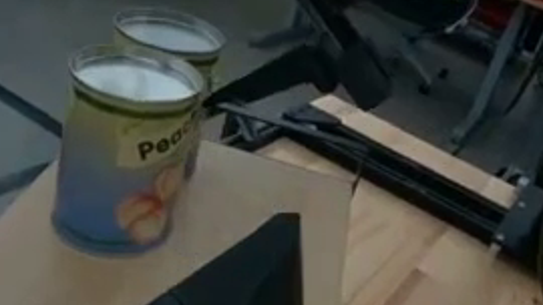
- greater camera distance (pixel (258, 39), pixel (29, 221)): Pixel (258, 39)
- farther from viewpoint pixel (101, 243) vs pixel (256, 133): Pixel (256, 133)
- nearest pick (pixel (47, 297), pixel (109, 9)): Pixel (47, 297)
